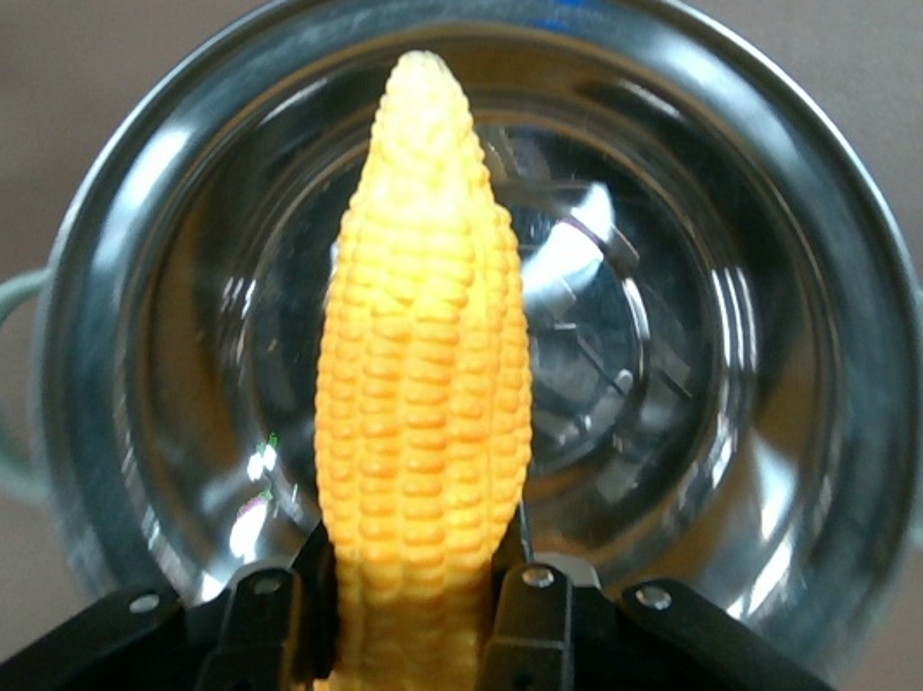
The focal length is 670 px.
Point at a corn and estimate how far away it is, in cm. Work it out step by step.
Location: (422, 439)
Edges: (318, 371), (528, 371)
Apparent size = 528 − 318 = 210 px
True size ≈ 4.2 cm
Depth = focal length × true size ÷ apparent size = 670 × 4.2 ÷ 210 = 13.4 cm
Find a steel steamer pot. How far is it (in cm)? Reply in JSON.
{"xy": [733, 418], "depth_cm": 25.4}
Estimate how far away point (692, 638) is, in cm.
9.8
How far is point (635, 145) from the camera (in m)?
0.241
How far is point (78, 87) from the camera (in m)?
0.327
